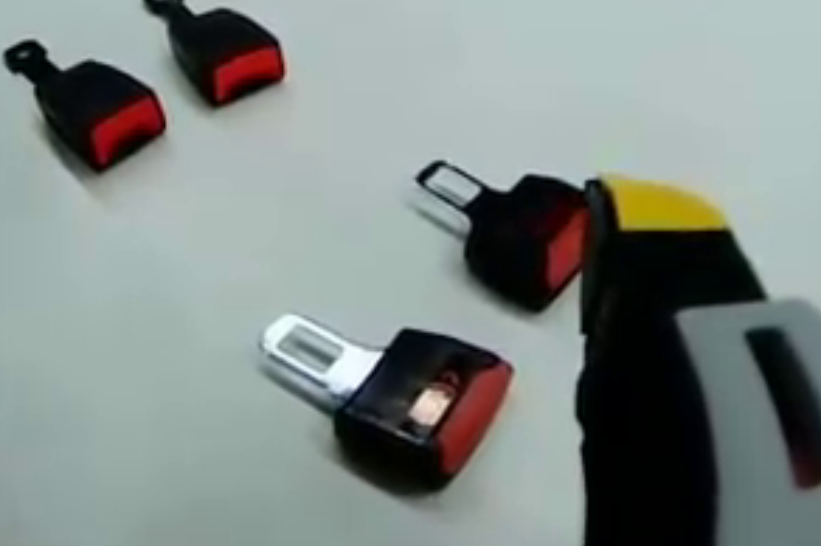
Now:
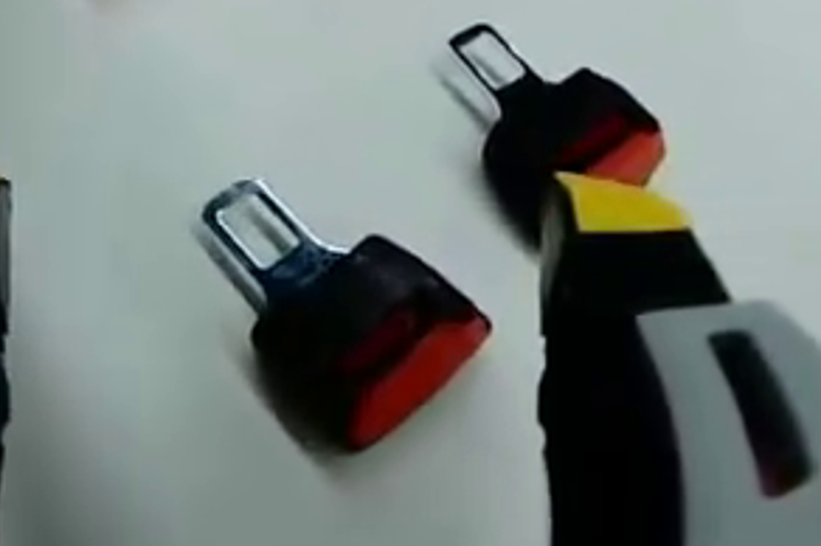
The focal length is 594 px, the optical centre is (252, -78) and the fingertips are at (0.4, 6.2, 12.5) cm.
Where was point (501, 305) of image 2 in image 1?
[519, 355]
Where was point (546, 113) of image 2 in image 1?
[508, 215]
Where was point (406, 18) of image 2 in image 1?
[372, 168]
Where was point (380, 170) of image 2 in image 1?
[387, 286]
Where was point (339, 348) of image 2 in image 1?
[403, 415]
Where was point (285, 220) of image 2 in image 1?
[326, 339]
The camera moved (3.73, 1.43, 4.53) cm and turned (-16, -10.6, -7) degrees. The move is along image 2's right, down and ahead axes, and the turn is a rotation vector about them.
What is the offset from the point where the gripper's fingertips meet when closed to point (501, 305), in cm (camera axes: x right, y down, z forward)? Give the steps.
In image 1: (519, 355)
Lens distortion: too large to triangulate
Depth by eye ≈ 13.6 cm
Right of the camera ≈ 7.3 cm
Down from the camera ≈ 11.2 cm
From the fingertips = (right, down, depth) - fingertips = (7.3, 11.2, 13.6) - (0.4, 6.2, 12.5) = (6.9, 5.0, 1.1) cm
Would closing now pinch that exact spot? no
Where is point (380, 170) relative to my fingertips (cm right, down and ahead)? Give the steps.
In image 1: (387, 286)
Lens distortion: significant, but it mostly cancels in the depth
With the camera's turn undone = (387, 286) rotated by (16, 10.6, 7) degrees = (451, 117)
Disparity in x = 451 - 380 = 71 px
Pixels from centre = 451 - 252 = 199 px
Depth = (focal length * move right - pixels from centre * move ahead) / disparity = (594 * 3.73 - 199 * 4.53) / 71 = (2215.62 - 901.47) / 71 = 1314.15 / 71 = 18.5 cm
Right of the camera ≈ 4.4 cm
Down from the camera ≈ 8.4 cm
From the fingertips = (right, down, depth) - fingertips = (4.4, 8.4, 18.5) - (0.4, 6.2, 12.5) = (4.0, 2.2, 6.0) cm
Would closing now pinch that exact spot? no
